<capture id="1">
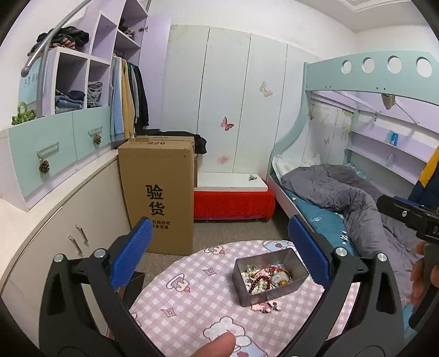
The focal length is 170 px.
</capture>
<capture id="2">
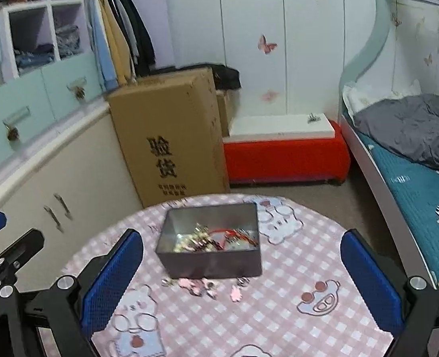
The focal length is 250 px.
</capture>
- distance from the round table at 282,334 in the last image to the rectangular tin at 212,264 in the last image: 0.13 m.
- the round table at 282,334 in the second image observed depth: 0.26 m.
